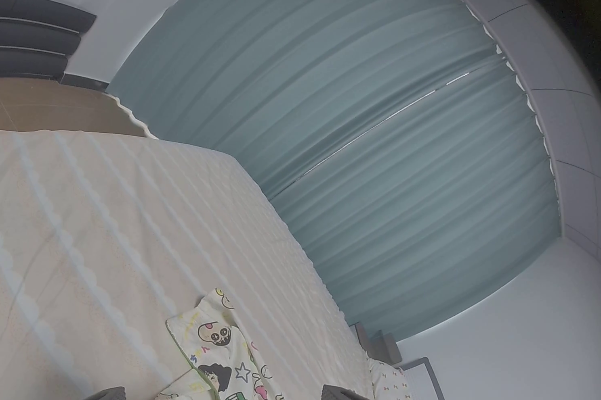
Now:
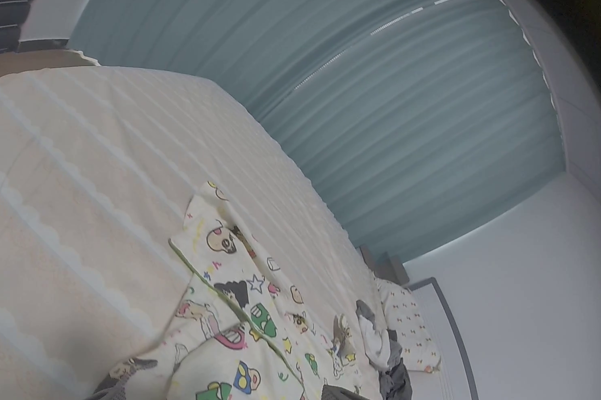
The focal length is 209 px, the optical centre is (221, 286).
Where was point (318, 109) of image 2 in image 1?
[327, 193]
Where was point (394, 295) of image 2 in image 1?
[385, 377]
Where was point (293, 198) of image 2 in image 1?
[295, 288]
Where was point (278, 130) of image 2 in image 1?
[288, 209]
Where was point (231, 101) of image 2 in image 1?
[248, 179]
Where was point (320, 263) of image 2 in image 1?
[313, 358]
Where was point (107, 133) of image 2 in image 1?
[128, 231]
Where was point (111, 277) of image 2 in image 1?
hidden
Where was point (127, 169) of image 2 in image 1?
[142, 278]
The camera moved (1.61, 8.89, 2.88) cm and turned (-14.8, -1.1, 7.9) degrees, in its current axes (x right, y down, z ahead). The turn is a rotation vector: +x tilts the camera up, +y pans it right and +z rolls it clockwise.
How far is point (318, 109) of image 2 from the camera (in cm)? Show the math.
Same point in image 1: (327, 193)
Lens distortion: too large to triangulate
Depth by eye ~ 94.6 cm
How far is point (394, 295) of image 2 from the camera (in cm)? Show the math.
Same point in image 1: (385, 377)
Lens distortion: too large to triangulate
Depth by eye ~ 115.8 cm
